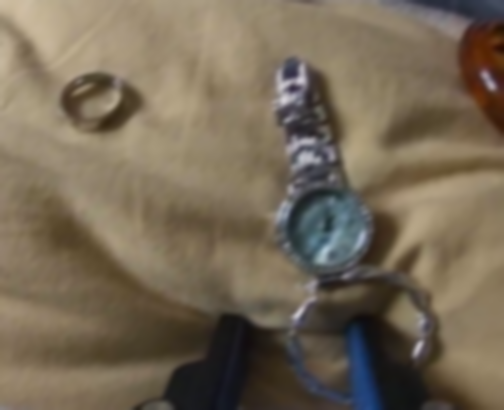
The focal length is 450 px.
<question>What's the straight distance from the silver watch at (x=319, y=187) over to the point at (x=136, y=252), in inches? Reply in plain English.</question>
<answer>The point at (x=136, y=252) lies at a distance from the silver watch at (x=319, y=187) of about 1.8 inches.</answer>
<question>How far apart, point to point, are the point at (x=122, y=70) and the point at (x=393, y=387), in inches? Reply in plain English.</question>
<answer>The direct distance between the point at (x=122, y=70) and the point at (x=393, y=387) works out to 4.5 inches.</answer>
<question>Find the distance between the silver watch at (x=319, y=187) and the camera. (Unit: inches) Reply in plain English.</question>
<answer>Looking through the camera, the silver watch at (x=319, y=187) is about 4.1 inches away.</answer>
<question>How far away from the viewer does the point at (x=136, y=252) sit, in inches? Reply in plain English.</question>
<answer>The distance from the camera to the point at (x=136, y=252) is 4.1 inches.</answer>
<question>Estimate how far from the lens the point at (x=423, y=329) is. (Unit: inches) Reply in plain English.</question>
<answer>The point at (x=423, y=329) sits 3.7 inches from the camera.</answer>
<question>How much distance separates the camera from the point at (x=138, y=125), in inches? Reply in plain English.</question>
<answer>The depth of the point at (x=138, y=125) is 4.8 inches.</answer>
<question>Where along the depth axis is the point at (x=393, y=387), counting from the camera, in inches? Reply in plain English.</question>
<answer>Measured from the camera, the point at (x=393, y=387) is 3.2 inches away.</answer>
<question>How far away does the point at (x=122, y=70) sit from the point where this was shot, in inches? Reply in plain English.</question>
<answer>The z-distance from the camera to the point at (x=122, y=70) is 5.1 inches.</answer>
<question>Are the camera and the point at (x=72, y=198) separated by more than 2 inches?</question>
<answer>yes</answer>
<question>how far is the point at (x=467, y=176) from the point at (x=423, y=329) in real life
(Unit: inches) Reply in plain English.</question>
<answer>The distance separating the point at (x=423, y=329) and the point at (x=467, y=176) is roughly 1.8 inches.</answer>
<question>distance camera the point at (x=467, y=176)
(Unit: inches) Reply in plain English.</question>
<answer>The z-distance from the camera to the point at (x=467, y=176) is 4.4 inches.</answer>
